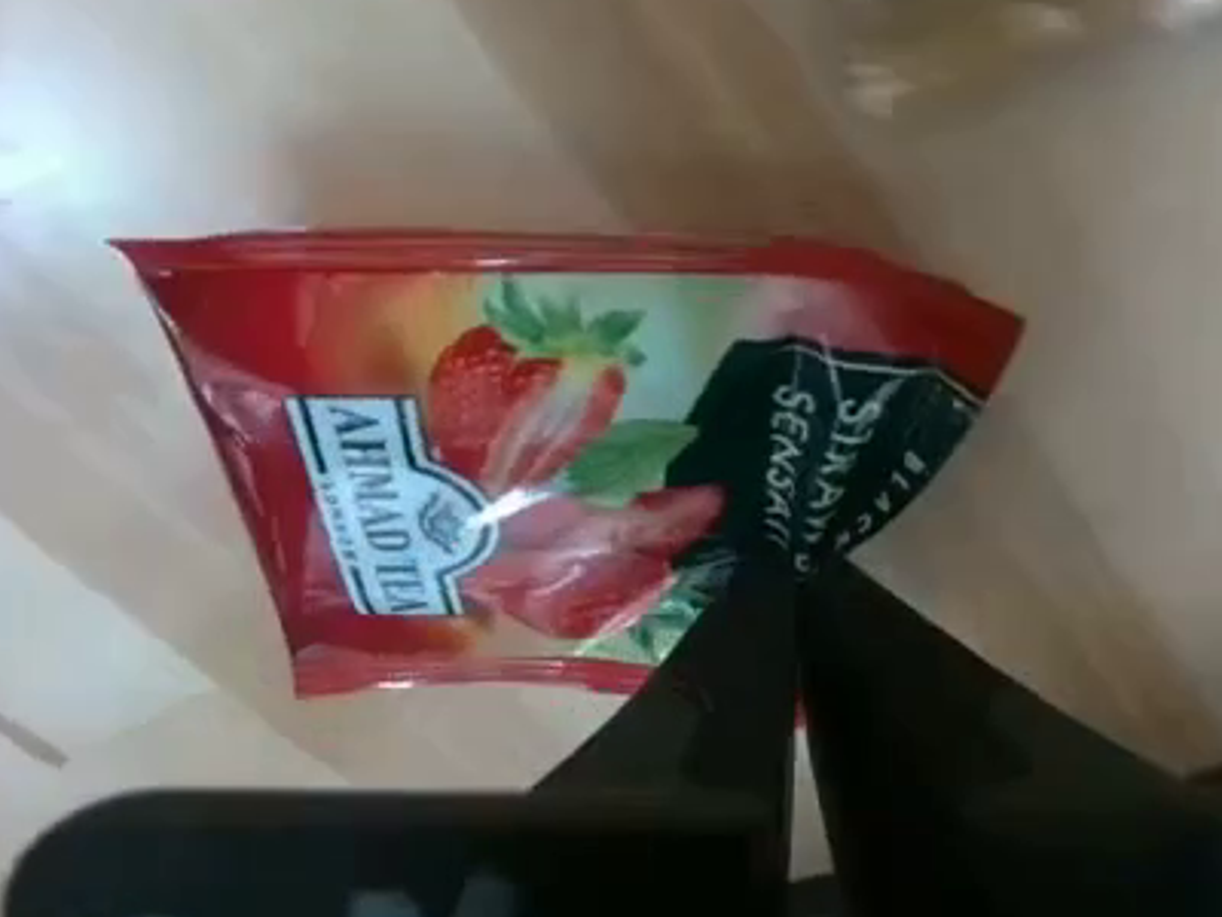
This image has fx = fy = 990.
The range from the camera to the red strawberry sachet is 4 inches.
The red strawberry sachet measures 3 inches across.
